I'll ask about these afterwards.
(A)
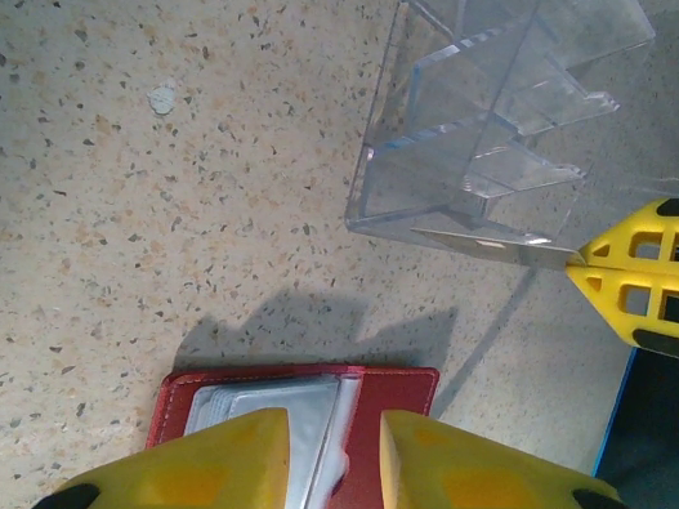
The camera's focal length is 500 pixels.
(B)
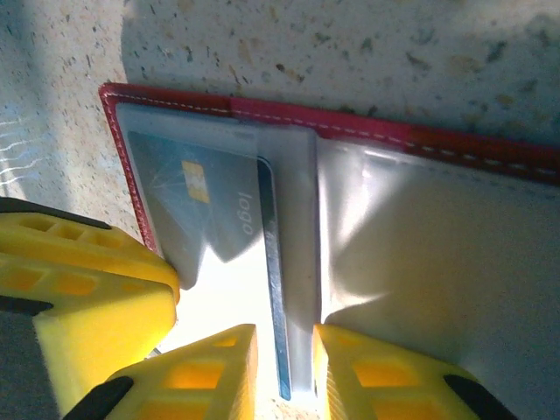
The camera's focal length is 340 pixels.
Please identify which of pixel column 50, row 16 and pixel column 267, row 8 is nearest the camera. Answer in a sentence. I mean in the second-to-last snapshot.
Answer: Looking at pixel column 50, row 16 and pixel column 267, row 8, the camera sits closer to pixel column 50, row 16.
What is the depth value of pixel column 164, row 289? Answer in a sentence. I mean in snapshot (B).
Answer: Looking through the camera, pixel column 164, row 289 is about 10.7 cm away.
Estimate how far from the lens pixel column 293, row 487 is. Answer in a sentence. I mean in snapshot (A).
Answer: Measured from the camera, pixel column 293, row 487 is 20.4 cm away.
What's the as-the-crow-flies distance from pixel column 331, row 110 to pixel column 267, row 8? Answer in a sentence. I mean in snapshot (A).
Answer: Measured in 3D, the distance from pixel column 331, row 110 to pixel column 267, row 8 is 4.3 cm.
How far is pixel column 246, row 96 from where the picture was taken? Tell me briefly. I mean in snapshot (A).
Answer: Pixel column 246, row 96 is at a depth of 16.1 cm.
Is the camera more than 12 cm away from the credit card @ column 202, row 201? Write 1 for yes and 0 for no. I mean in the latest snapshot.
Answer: 0
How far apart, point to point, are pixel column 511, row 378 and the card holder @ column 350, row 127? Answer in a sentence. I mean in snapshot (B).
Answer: The distance separating pixel column 511, row 378 and the card holder @ column 350, row 127 is roughly 5.6 cm.
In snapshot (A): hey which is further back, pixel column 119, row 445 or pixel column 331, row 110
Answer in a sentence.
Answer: Of pixel column 119, row 445 and pixel column 331, row 110, the one sitting further away is pixel column 331, row 110.
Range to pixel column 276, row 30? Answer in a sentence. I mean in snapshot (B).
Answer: Relative to the camera, pixel column 276, row 30 sits at a depth of 6.6 cm.
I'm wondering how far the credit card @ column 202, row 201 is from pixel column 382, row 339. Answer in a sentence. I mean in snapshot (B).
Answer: Measured in 3D, the distance from pixel column 382, row 339 to the credit card @ column 202, row 201 is 5.8 cm.
